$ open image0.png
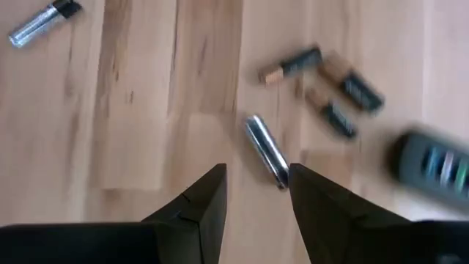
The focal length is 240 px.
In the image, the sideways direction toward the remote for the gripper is right.
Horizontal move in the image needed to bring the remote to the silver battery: left.
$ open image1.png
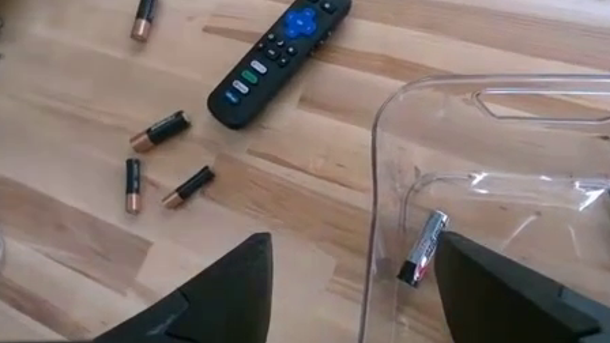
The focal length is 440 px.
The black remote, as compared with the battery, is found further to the left in the image.
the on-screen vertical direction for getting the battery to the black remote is up
